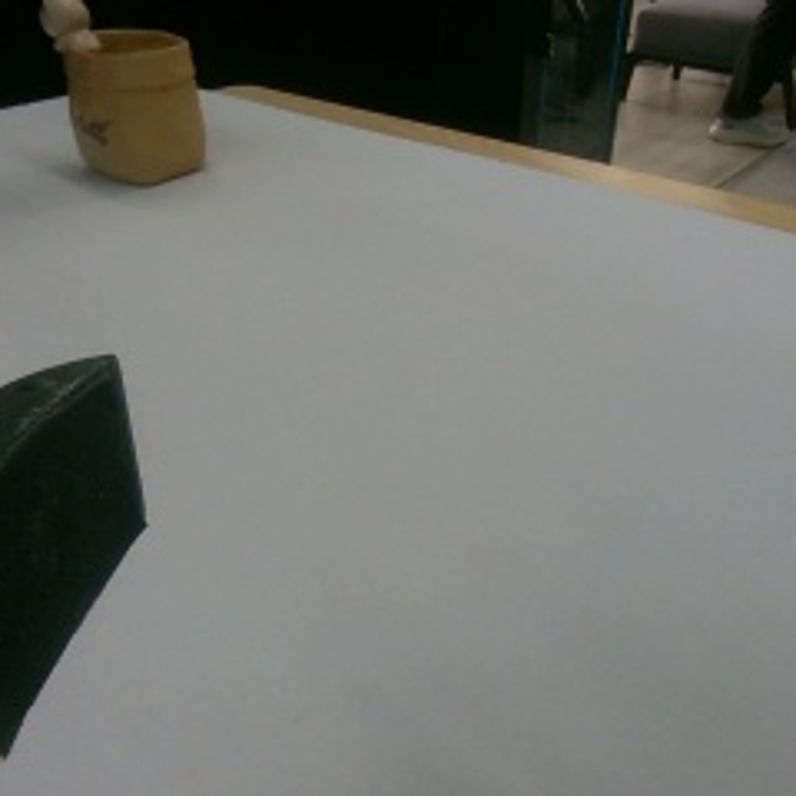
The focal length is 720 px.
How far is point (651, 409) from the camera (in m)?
0.27
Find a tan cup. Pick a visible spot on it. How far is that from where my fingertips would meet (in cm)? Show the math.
Where the fingertips would meet: at (500, 439), depth: about 11.2 cm
Tan cup: at (134, 97), depth: about 42.0 cm
Ahead = object depth - fingertip depth = 42.0 - 11.2 = 30.8 cm
Right of the fingertips: about -19.0 cm
Down from the fingertips: about -18.2 cm
Distance = sqrt(ahead^2 + right^2 + down^2) = sqrt(30.8^2 + (-19.0)^2 + (-18.2)^2) = 40.5 cm
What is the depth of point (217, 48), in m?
1.30
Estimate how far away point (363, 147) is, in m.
0.52
